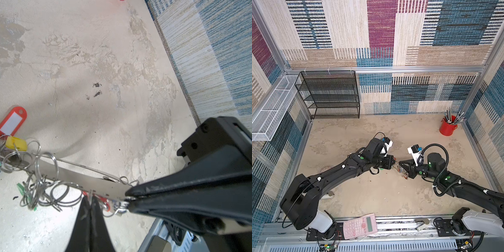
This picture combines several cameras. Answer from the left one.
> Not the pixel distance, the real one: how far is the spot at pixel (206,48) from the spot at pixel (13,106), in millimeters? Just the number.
598
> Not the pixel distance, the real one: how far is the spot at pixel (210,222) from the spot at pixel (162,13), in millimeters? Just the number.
625
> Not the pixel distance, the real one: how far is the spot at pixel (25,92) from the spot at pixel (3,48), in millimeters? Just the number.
68
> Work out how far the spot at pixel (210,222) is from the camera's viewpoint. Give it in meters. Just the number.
0.129
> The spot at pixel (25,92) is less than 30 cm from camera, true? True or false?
True.
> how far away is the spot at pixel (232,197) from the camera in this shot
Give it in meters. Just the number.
0.103
